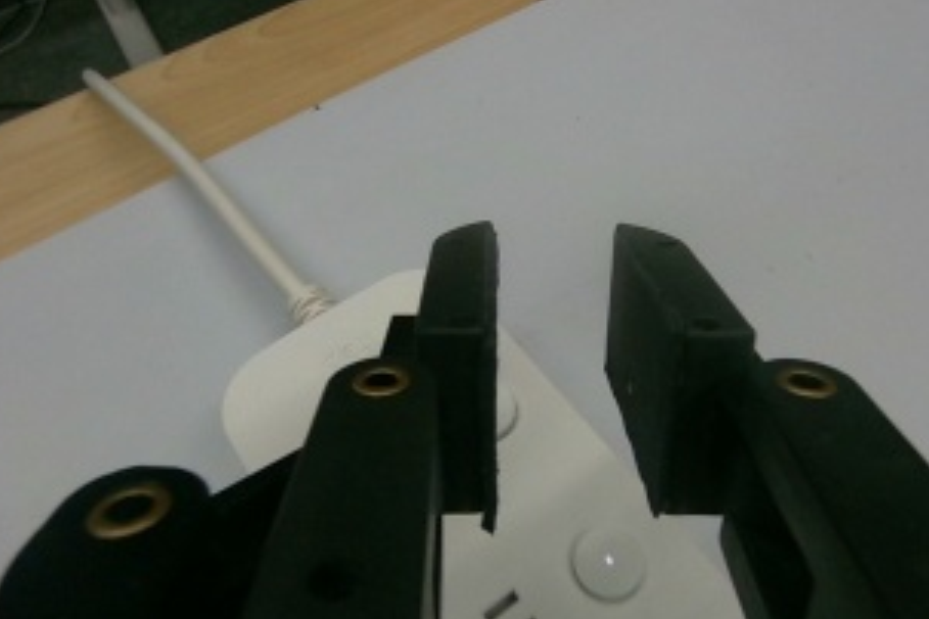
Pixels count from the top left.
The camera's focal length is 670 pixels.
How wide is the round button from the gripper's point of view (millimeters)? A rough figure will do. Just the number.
15
